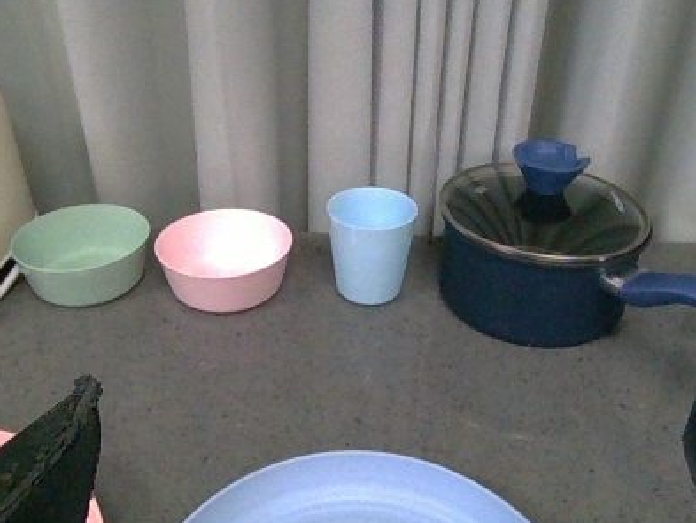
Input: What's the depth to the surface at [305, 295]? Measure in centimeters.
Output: 61.6 centimeters.
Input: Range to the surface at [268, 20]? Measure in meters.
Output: 0.608 meters.
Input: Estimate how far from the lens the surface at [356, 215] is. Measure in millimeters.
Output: 622 millimeters.
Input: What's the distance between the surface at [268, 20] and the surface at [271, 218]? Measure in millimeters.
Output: 174 millimeters.
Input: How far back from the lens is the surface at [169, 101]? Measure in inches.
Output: 26.5 inches.
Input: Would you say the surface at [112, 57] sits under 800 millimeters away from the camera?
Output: Yes.
